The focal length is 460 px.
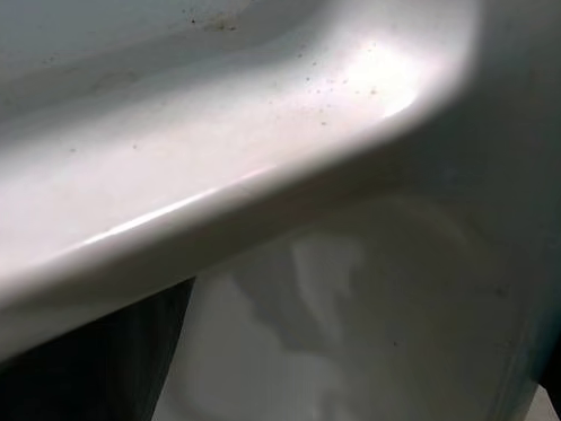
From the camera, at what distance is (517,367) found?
0.077 metres

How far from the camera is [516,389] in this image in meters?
0.079

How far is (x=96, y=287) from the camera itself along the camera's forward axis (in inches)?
3.20

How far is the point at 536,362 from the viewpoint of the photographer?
0.075 meters

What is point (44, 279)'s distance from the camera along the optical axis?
8.0 cm

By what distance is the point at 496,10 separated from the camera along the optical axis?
0.275ft

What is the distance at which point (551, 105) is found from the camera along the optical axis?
8.6cm
